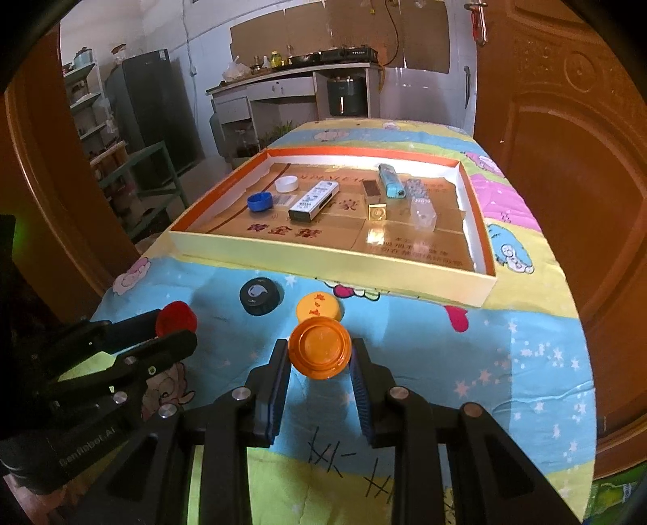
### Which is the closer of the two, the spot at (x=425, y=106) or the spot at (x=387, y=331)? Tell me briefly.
The spot at (x=387, y=331) sits closer.

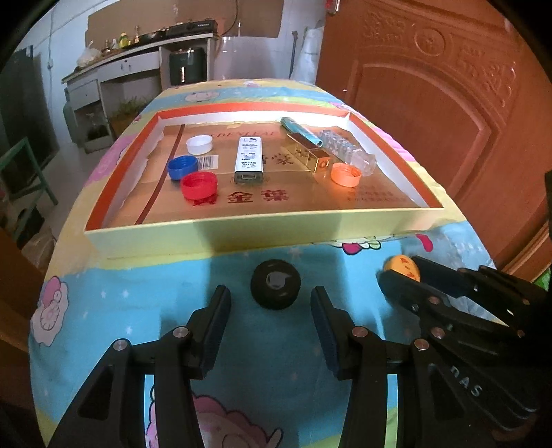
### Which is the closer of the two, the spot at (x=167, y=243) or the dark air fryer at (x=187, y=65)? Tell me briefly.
The spot at (x=167, y=243) sits closer.

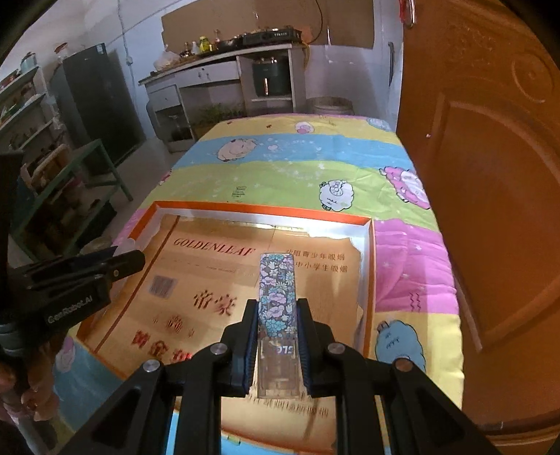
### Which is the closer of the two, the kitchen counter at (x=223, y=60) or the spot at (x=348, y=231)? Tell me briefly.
The spot at (x=348, y=231) sits closer.

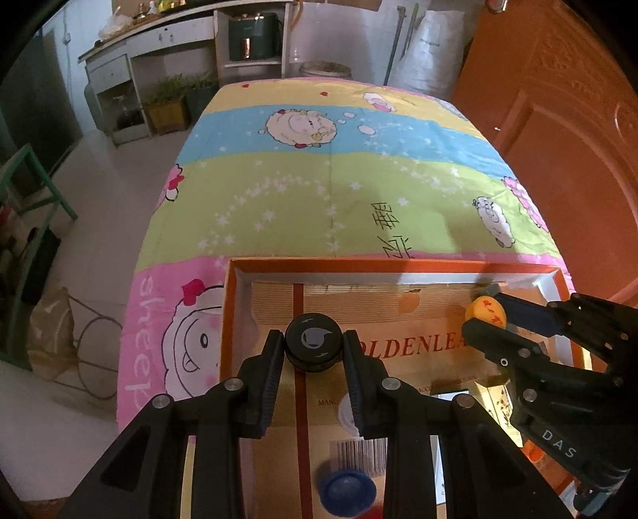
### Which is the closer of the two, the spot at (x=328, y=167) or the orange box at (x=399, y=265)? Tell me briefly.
The orange box at (x=399, y=265) sits closer.

